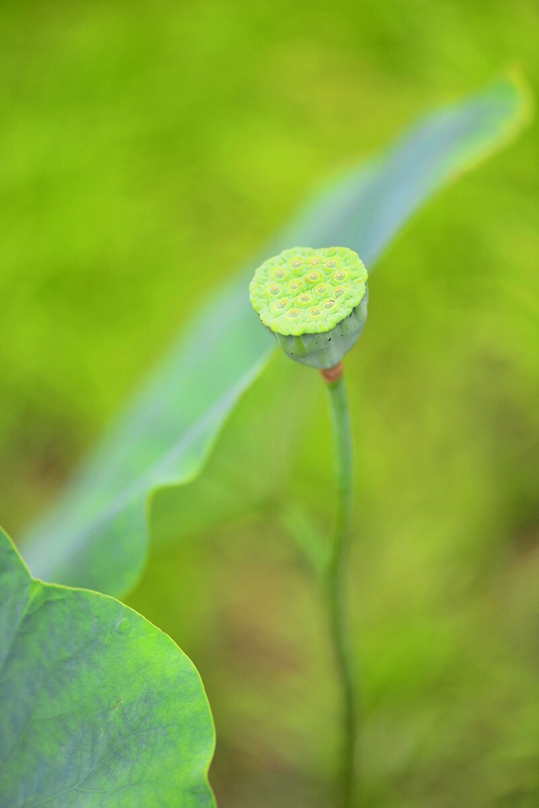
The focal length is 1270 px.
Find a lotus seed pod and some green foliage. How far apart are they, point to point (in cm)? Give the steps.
Lotus seed pod: at (312, 302), depth ≈ 68.9 cm
Green foliage: at (242, 350), depth ≈ 100.7 cm
Difference in the image plane ≈ 4.7 cm
Depth difference = 100.7 - 68.9 = 31.8 cm
Distance = sqrt(difference in the image plane^2 + depth difference^2) = sqrt(4.7^2 + 31.8^2) = 32.1 cm
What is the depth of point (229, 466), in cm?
93.6
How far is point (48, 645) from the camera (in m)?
0.741
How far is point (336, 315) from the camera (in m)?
0.672
